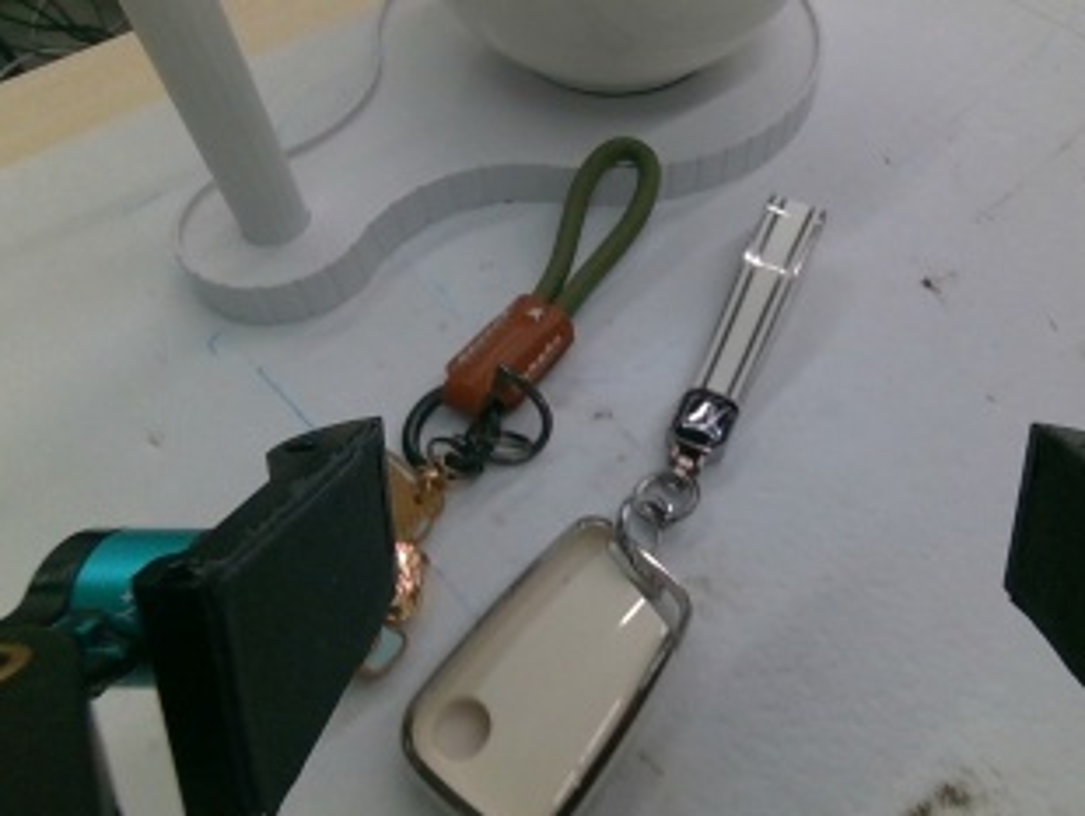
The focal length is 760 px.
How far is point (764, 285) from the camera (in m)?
0.214
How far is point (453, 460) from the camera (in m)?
0.194
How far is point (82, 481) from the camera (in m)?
0.195
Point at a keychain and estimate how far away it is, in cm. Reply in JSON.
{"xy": [526, 709], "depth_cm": 15.7}
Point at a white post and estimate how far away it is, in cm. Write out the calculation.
Position in the image: (236, 152)
Opposite edges: (191, 128), (256, 94)
Size in pixels = √((256 - 191)² + (128 - 94)²) = 73 px
True size ≈ 1.8 cm
Distance = focal length × true size / size in pixels = 760 × 1.8 / 73 = 18.7 cm
